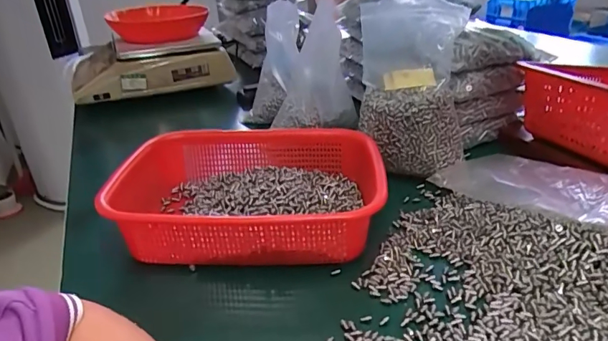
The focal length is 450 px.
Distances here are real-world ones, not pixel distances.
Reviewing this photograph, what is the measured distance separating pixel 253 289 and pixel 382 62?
0.399 m

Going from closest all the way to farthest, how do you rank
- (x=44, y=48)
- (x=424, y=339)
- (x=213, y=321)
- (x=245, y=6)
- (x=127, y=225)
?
(x=424, y=339), (x=127, y=225), (x=213, y=321), (x=245, y=6), (x=44, y=48)

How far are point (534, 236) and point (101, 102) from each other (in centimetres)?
86.4

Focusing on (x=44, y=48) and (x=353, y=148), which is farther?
(x=44, y=48)

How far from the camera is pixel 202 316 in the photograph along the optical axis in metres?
0.482

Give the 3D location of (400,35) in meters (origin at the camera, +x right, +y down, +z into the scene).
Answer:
(0.137, -0.192, 0.633)

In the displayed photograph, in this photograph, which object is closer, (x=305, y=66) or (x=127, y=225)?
(x=127, y=225)

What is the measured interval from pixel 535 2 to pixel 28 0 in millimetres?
2576

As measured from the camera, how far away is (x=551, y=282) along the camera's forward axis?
0.391 m

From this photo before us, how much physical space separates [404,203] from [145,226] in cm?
30.2

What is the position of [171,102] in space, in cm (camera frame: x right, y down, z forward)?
(-28.1, -14.4, 94.7)

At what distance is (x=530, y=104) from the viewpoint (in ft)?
2.085

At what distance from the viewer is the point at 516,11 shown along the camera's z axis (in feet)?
8.167

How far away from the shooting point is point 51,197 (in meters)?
2.549

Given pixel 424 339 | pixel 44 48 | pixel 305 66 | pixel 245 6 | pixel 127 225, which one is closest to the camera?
pixel 424 339

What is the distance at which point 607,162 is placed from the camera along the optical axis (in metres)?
0.531

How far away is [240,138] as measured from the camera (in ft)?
1.947

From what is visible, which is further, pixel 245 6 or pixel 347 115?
pixel 245 6

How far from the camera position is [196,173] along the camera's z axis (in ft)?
2.032

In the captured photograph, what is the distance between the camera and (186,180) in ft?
2.032

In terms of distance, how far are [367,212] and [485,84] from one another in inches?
13.41

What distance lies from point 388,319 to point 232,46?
118.1 cm

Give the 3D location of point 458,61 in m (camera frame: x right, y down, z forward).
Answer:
(0.206, -0.145, 0.595)
